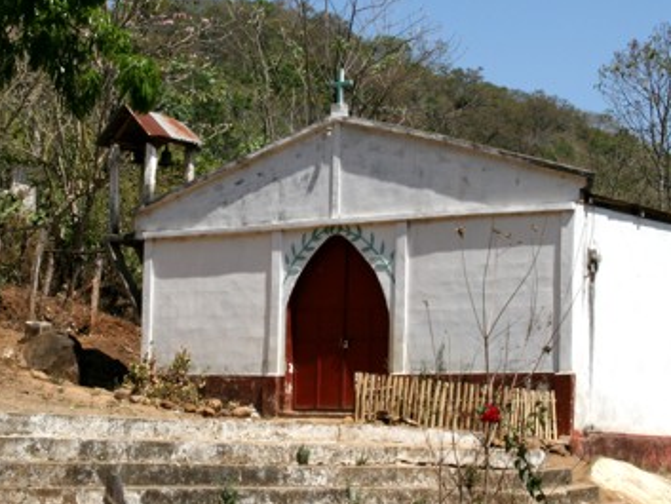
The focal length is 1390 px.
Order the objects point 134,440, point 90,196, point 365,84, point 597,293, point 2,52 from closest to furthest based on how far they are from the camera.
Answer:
point 2,52, point 134,440, point 597,293, point 90,196, point 365,84

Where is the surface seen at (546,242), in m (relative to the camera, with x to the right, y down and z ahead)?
(2.57, -0.11, 17.24)

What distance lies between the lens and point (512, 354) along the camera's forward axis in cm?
1738

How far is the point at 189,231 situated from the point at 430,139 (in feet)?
13.9

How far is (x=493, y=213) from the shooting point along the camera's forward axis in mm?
17692

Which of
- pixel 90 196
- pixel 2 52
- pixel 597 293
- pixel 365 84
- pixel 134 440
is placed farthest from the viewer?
pixel 365 84

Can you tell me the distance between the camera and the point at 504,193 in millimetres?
17659

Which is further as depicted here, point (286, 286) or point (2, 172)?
point (2, 172)

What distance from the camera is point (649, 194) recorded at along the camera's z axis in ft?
121

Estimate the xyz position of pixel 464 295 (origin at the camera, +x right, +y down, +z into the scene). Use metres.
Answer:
(1.65, 0.56, 18.00)

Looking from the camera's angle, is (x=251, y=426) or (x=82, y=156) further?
(x=82, y=156)

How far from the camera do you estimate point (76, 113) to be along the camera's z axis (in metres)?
10.3

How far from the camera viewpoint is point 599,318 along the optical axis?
1723 cm

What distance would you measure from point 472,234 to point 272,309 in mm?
3306

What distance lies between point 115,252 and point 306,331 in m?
3.96

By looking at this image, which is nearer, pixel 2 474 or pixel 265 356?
pixel 2 474

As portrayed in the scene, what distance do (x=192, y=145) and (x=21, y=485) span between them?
38.9 feet

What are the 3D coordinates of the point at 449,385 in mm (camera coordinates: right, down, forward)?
(1403, 1642, 17287)

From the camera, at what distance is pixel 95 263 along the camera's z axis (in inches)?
1085

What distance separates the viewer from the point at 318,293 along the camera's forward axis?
19627 millimetres

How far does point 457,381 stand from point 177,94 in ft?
46.5

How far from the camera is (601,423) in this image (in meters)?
17.2

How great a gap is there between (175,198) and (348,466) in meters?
8.74
